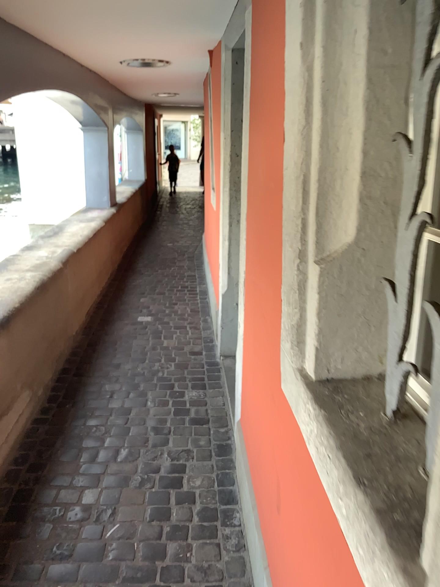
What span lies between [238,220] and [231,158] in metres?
0.37

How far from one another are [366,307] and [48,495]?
5.56 feet

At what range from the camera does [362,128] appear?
35.0 inches

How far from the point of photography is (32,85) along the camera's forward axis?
2746 mm

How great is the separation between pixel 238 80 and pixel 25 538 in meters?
2.40

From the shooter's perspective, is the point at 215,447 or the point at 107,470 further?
the point at 215,447

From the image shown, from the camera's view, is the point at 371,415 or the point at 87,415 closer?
the point at 371,415

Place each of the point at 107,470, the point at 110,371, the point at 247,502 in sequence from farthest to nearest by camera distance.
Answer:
the point at 110,371 > the point at 107,470 > the point at 247,502

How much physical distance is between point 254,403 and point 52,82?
2.54 m

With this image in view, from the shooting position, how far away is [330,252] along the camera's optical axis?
0.96 metres

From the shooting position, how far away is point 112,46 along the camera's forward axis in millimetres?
3088

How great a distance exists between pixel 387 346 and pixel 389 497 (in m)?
0.26

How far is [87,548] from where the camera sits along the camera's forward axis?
1807 millimetres

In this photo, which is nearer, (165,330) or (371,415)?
(371,415)

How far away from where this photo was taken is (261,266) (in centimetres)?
146

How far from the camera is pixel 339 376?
103 centimetres

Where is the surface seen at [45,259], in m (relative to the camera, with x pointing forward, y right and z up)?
(3.31, -1.17, 0.19)

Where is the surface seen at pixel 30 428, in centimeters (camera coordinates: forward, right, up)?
(248, -96, -72)

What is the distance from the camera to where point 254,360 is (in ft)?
5.16

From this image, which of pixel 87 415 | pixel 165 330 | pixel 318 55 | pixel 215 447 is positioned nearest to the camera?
pixel 318 55

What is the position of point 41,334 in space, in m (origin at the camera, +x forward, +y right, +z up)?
(2.72, -0.98, -0.26)

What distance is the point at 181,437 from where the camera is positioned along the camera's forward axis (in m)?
2.47

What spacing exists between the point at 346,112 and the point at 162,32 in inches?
88.2
